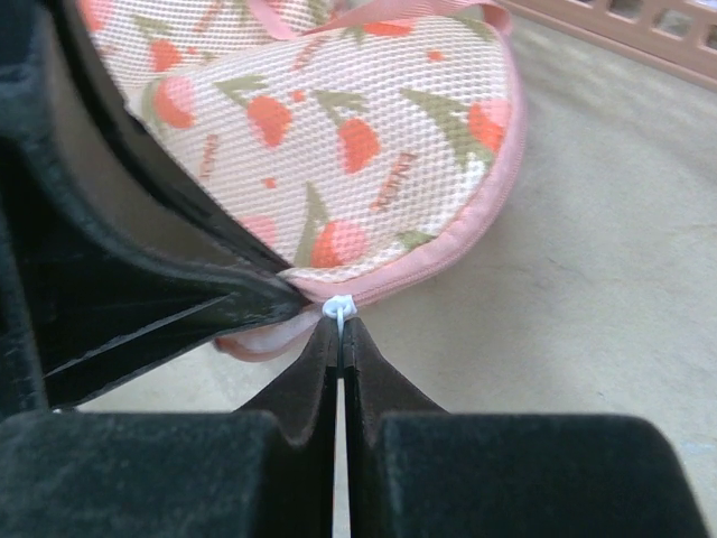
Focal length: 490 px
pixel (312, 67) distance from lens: 7.3 inches
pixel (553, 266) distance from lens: 8.8 inches
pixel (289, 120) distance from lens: 7.2 inches
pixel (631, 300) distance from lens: 8.4 inches
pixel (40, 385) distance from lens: 3.8 inches
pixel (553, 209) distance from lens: 9.1 inches
